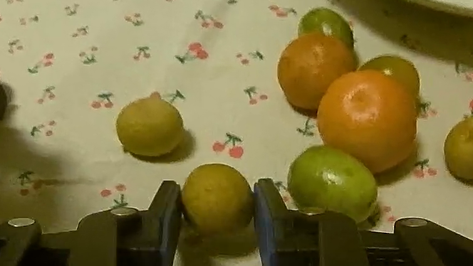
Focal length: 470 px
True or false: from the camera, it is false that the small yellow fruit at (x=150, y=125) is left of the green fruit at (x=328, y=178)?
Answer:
false
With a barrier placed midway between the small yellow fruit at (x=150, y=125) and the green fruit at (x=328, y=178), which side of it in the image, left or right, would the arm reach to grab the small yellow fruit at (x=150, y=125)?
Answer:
left
